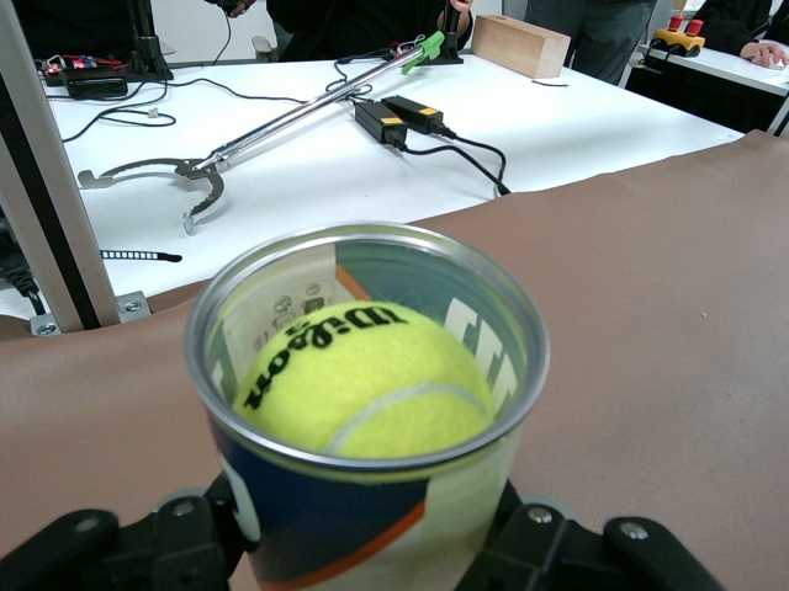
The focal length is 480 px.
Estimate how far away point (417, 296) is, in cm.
15.1
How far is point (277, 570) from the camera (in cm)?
11.5
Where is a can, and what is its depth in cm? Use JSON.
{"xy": [371, 494], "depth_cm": 9.1}
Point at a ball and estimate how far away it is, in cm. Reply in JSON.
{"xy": [371, 383], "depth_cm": 12.1}
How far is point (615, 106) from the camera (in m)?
1.03
